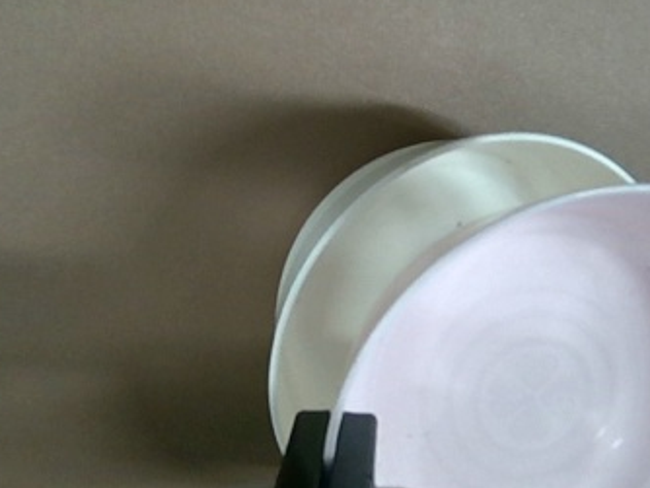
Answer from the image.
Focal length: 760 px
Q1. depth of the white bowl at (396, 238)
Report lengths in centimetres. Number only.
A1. 20.3

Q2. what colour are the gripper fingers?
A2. the gripper fingers are black.

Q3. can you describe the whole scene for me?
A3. a few round, pale bowls overlap at the right side of the view, with a light pinkish one on top and off-white ones beneath it. two black gripper fingers reach in from the bottom, on either side of the top bowl's rim. the surface behind is plain brown with soft dark shadows across it.

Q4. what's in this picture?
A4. a black gripper is at the rim of a pale pink bowl, which overlaps other off-white bowls on a brown surface.

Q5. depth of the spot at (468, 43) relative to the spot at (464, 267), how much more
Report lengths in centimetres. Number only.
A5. 3.5

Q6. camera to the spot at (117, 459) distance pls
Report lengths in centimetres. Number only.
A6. 22.3

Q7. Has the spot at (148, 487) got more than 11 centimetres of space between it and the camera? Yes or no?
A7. yes

